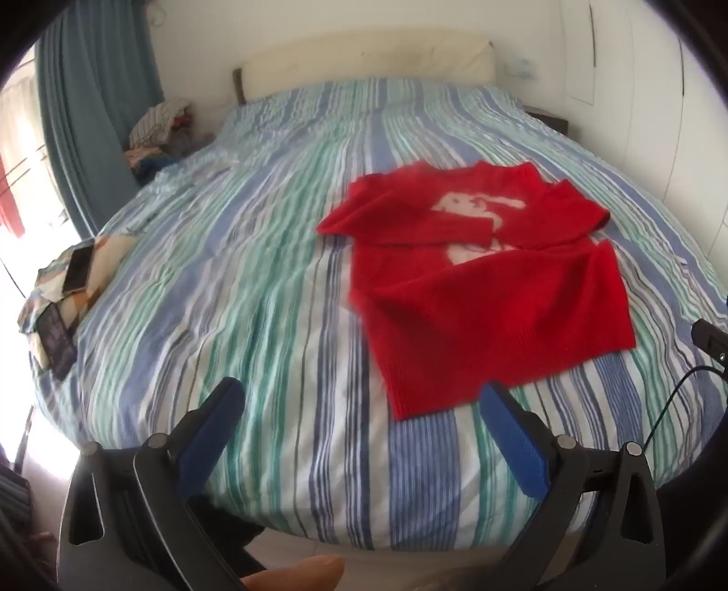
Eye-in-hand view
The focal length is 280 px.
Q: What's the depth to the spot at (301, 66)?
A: 125.2 centimeters
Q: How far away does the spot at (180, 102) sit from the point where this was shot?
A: 144.5 centimeters
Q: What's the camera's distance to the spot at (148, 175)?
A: 143.0 centimeters
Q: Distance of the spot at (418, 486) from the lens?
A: 16.3 centimeters
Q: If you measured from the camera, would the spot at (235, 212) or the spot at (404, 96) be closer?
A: The spot at (235, 212)
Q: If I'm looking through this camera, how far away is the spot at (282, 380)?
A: 23.2 centimeters
